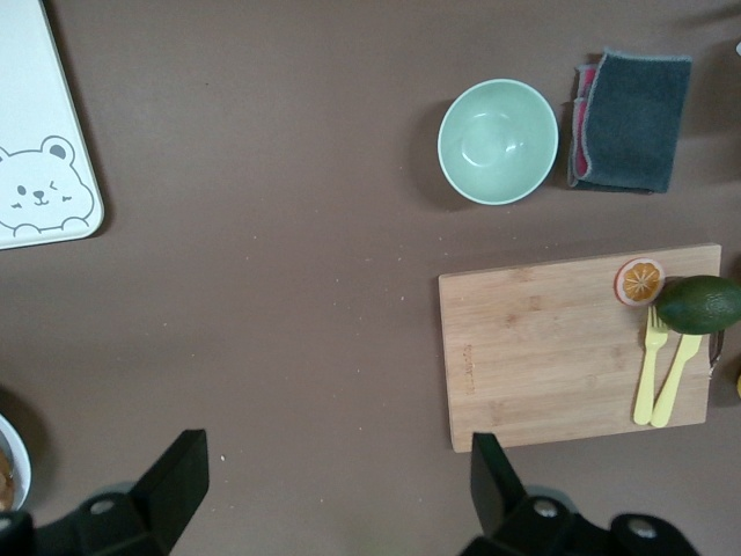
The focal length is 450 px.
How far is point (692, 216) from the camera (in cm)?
51.2
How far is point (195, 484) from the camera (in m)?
0.14
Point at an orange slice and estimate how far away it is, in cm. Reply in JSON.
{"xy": [639, 280], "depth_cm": 51.4}
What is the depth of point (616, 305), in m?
0.53
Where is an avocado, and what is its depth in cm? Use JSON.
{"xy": [699, 304], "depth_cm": 46.7}
